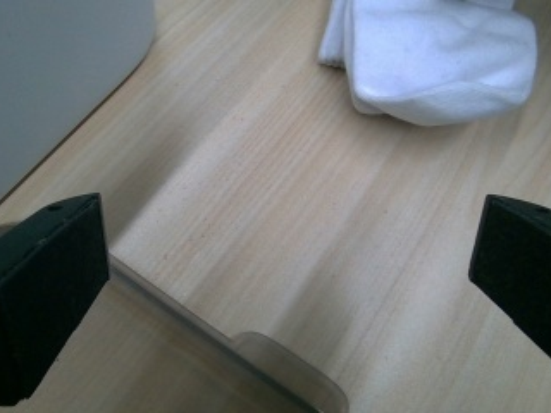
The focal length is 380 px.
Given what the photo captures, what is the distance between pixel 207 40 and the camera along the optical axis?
0.563 feet

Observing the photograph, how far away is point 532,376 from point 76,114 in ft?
0.642

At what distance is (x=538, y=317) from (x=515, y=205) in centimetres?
2.3

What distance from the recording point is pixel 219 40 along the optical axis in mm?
172

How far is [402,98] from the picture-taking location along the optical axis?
0.146m

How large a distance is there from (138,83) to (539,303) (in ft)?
0.516

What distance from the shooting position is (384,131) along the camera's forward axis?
6.56 inches

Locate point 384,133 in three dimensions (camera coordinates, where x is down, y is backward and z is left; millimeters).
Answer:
(-32, -166, -48)

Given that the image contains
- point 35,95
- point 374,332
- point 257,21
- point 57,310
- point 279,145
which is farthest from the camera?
point 257,21

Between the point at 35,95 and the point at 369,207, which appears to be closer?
the point at 35,95

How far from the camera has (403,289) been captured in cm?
14.3

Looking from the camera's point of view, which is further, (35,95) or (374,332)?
(374,332)

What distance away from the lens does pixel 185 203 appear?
0.471ft

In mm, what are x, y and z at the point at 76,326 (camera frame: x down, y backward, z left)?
(23, -70, 38)

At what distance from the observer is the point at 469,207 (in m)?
0.159

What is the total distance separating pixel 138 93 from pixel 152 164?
1.35 inches

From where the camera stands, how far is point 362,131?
16.5 cm
